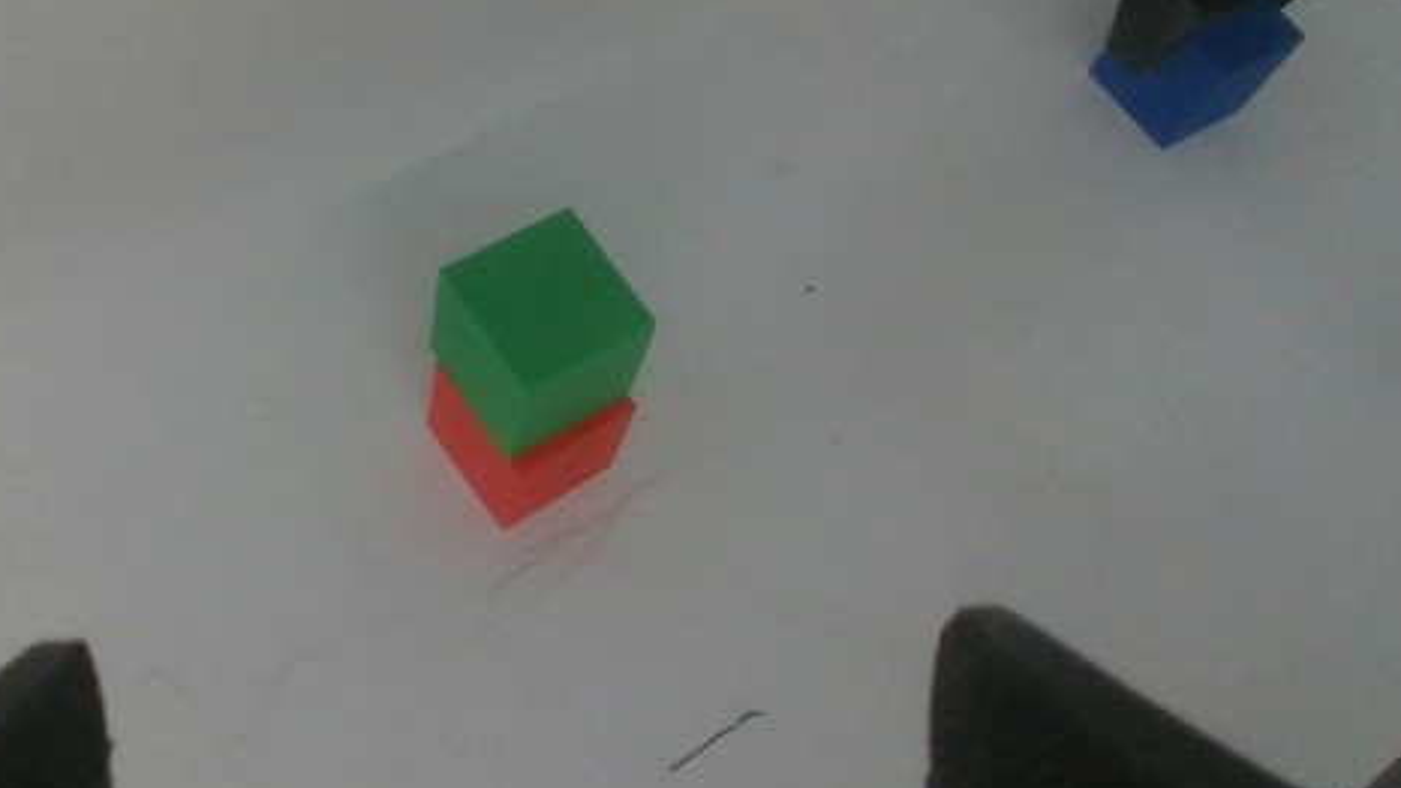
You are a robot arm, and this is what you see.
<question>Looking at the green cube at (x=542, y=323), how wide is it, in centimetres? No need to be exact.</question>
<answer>Approximately 6cm.</answer>
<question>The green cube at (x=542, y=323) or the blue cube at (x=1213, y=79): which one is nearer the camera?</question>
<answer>The green cube is nearer the lens.</answer>
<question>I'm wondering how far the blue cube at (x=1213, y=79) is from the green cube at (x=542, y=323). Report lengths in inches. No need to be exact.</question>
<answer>Looks like 13in.</answer>
